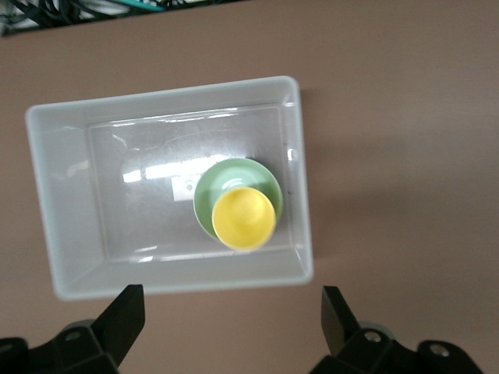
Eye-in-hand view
> Between the bowl and the cup, which is at greater depth?
The bowl.
